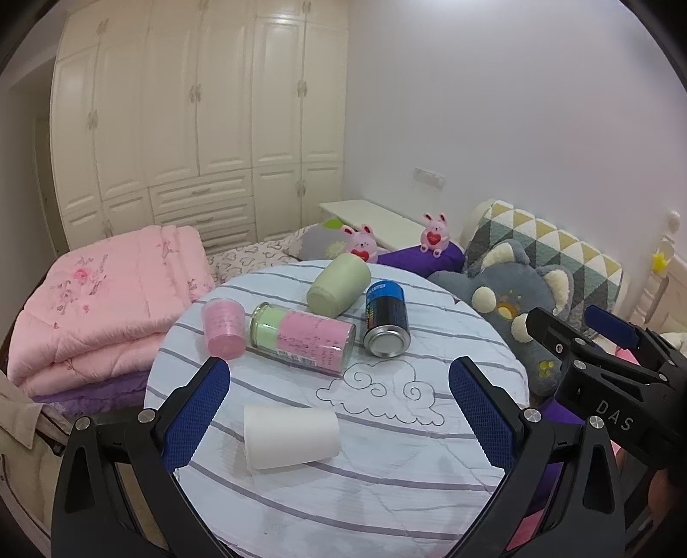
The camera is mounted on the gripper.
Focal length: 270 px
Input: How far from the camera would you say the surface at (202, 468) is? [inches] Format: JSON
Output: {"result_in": 7.7}
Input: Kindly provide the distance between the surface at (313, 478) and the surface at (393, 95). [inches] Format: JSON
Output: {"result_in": 74.8}
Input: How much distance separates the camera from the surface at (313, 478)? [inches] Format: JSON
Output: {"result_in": 8.2}
